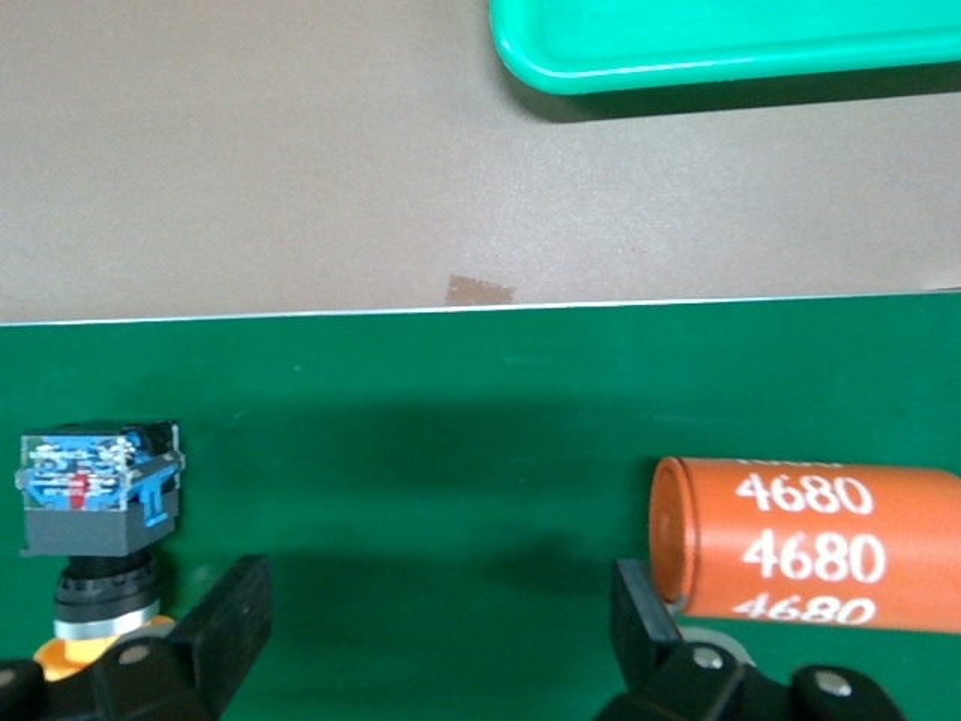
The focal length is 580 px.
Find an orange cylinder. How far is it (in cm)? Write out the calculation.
Location: (811, 544)
Edges: (802, 623), (810, 464)
Apparent span = sqrt((810 - 802)^2 + (623 - 464)^2) = 159 px
True span: about 4.4 cm
Distance from the camera = focal length * true span / apparent span = 580 * 4.4 / 159 = 16.1 cm
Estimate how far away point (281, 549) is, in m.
0.199
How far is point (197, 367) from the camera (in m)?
0.196
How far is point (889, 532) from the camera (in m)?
0.152
